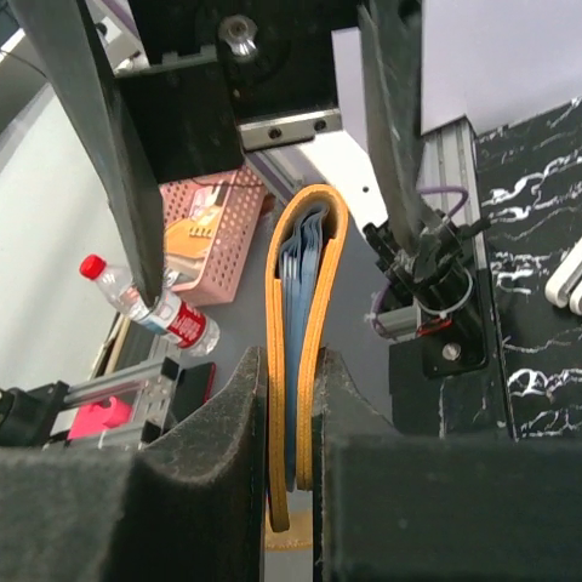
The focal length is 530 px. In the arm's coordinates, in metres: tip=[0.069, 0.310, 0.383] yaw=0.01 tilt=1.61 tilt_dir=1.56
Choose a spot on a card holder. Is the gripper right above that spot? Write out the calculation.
Card holder: at (301, 291)
Where the gripper would land: below the picture
Gap right in the picture ≈ 0.019 m
Gap up in the picture ≈ -0.003 m
Picture right, in the arm's axes = (cos(yaw), sin(yaw)) = (cos(0.01), sin(0.01)) = (1.000, 0.010)
Picture up, in the arm's axes = (-sin(yaw), cos(yaw)) = (-0.010, 1.000)
Move = gap right × picture right + gap up × picture up = 0.019 × (1.000, 0.010) + (-0.003) × (-0.010, 1.000) = (0.019, -0.003) m
New position = tip + move = (0.069, 0.310) + (0.019, -0.003) = (0.088, 0.307) m
Distance to move = √(0.019² + (-0.003)²) = 0.019 m
Lined up (within 0.02 m)? 0.019 < 0.02, so yes
